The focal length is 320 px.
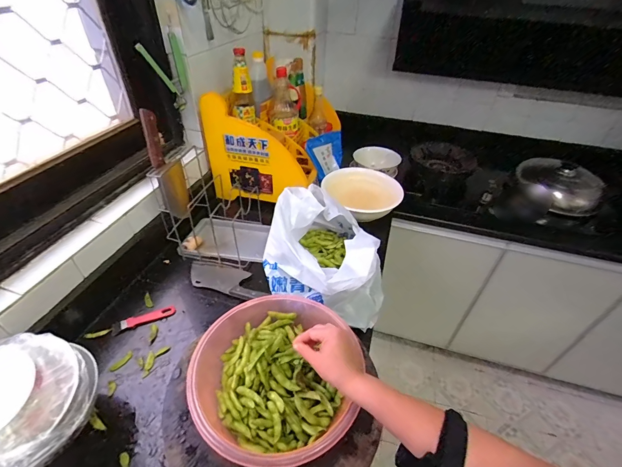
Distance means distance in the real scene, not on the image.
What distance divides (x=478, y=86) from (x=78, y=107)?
140.5cm

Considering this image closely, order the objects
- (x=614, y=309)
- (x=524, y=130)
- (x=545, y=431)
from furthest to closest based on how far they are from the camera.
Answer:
(x=524, y=130)
(x=545, y=431)
(x=614, y=309)

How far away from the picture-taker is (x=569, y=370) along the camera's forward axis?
1.40 meters

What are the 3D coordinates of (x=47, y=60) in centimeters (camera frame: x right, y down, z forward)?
(-60.5, -39.9, 72.7)

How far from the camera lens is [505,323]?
1.39 meters

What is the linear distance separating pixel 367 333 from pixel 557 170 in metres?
1.01

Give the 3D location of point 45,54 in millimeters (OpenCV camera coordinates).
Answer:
(-605, -409, 720)

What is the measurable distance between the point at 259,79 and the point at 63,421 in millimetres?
980

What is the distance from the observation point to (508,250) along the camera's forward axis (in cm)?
109.7

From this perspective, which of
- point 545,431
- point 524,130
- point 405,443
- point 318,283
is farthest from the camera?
point 524,130

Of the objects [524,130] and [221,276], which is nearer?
[221,276]

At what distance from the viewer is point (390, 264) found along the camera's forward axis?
152.9cm

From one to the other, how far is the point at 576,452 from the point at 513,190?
3.513 ft

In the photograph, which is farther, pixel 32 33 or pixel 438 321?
pixel 438 321

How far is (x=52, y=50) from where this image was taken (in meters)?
0.73

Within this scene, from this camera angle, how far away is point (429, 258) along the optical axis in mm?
1387

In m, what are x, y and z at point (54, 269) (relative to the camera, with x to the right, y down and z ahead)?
(-0.498, 0.069, 0.614)

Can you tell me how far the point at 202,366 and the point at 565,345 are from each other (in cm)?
152.6

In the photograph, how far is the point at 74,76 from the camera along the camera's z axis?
78.7 cm

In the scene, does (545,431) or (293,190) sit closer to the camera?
(293,190)

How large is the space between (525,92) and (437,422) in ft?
4.57

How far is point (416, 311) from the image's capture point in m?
1.59

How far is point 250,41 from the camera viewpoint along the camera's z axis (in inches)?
48.95
